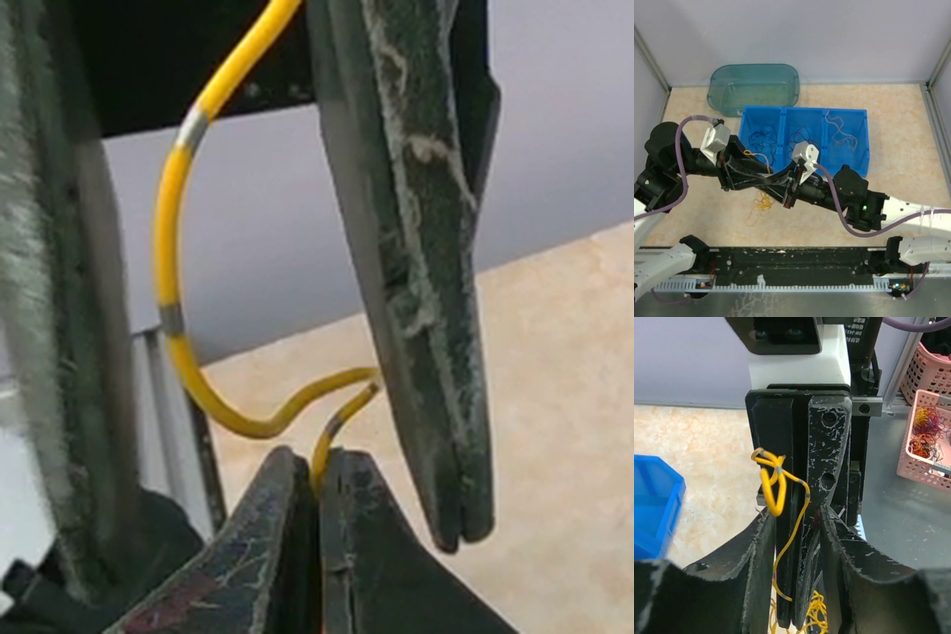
I'd like the distance from the camera to the spot at pixel column 363, row 424. In cm, please.

65.8 cm

I'd like the distance from the camera to the spot at pixel column 174, row 632. In cm, please.

8.7 cm

I'd like the distance from the camera to the spot at pixel column 494, row 212. In cm, please.

77.2 cm

I'd like the distance from the camera to the spot at pixel column 67, row 1. In cm, please.

13.6 cm

I'd like the distance from the camera to the spot at pixel column 621, row 608. In cm, please.

52.3 cm

I'd like the distance from the camera to the spot at pixel column 611, row 155. In cm, please.

76.4 cm

Depth reading at the spot at pixel column 155, row 22 in cm?

14.8 cm

